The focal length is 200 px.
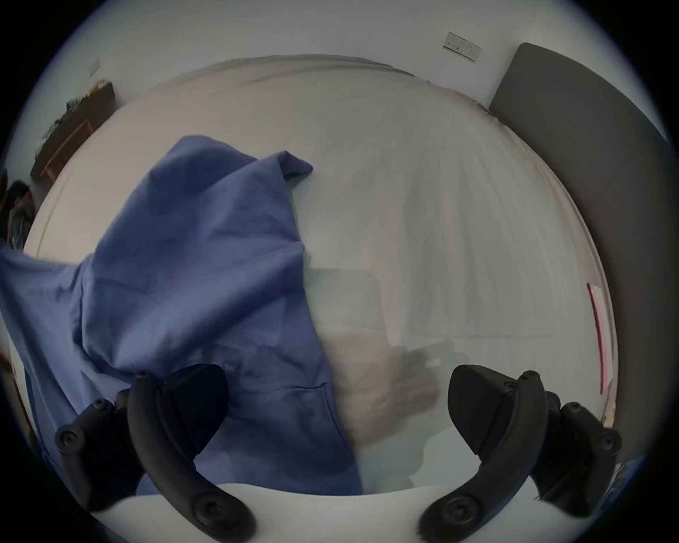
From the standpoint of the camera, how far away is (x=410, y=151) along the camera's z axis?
0.563 ft

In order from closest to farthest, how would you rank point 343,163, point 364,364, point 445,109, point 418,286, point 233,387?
point 233,387 → point 364,364 → point 418,286 → point 343,163 → point 445,109

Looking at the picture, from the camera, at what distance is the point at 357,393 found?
84mm

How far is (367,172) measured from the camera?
0.474 feet

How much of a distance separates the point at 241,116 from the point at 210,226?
185 mm

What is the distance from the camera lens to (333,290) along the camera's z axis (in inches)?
4.05

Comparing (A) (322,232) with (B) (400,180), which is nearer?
(A) (322,232)

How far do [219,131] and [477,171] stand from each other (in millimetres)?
295

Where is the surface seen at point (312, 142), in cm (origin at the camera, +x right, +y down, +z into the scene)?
(-2.4, -11.5, 15.3)

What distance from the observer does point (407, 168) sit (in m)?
0.157

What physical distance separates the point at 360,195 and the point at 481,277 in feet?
0.345

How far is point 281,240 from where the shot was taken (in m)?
0.090

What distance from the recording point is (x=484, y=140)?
25.6cm

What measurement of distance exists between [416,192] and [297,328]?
0.132 m

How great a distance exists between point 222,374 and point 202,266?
0.155 ft

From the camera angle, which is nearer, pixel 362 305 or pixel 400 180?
pixel 362 305

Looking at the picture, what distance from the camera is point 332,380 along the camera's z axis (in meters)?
0.085

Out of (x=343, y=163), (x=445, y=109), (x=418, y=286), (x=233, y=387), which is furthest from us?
(x=445, y=109)

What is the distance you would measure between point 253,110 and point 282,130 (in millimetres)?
76

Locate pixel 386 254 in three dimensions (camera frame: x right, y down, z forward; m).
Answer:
(0.027, -0.010, 0.116)

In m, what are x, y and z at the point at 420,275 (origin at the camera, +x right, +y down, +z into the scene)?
(0.048, 0.002, 0.114)

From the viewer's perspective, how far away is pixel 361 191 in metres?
0.134
